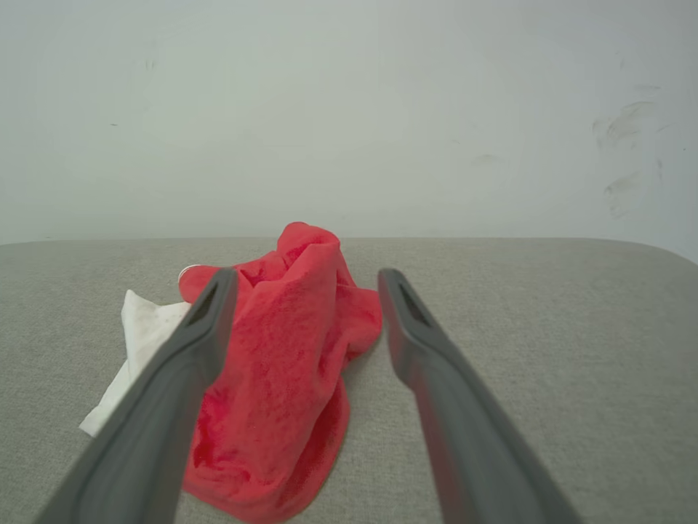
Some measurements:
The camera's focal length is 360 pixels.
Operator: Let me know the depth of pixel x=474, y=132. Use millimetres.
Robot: About 575 mm
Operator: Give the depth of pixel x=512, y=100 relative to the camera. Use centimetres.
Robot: About 55.0 cm
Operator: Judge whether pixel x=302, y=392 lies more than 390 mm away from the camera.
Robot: No
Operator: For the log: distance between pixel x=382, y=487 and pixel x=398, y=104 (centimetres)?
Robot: About 52.2 cm
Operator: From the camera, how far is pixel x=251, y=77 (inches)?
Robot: About 21.8 in
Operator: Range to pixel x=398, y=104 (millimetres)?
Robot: About 561 mm
